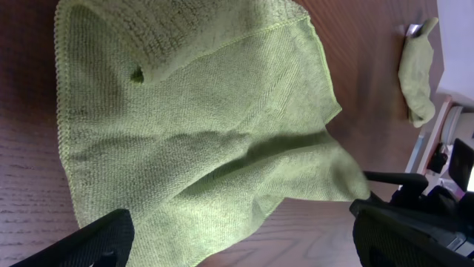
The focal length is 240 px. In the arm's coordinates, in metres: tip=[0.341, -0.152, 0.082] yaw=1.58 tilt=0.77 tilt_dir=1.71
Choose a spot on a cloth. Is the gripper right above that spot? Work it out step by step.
Cloth: pixel (198, 106)
Going straight down, the gripper lands at: (144, 150)
Gap right in the image ≈ 0.041 m
Gap up in the image ≈ 0.023 m
Image right, in the arm's axes = (cos(yaw), sin(yaw)) = (cos(1.58), sin(1.58)) = (-0.009, 1.000)
Image up, in the arm's axes = (-sin(yaw), cos(yaw)) = (-1.000, -0.009)
Move = gap right × image right + gap up × image up = 0.041 × (-0.009, 1.000) + 0.023 × (-1.000, -0.009) = (-0.023, 0.041) m
Target = tip + move = (0.341, -0.152) + (-0.023, 0.041) = (0.318, -0.111) m
Distance to move = √((-0.023)² + 0.041²) = 0.047 m
Lined up (within 0.02 m)? 0.047 ≥ 0.02, so no
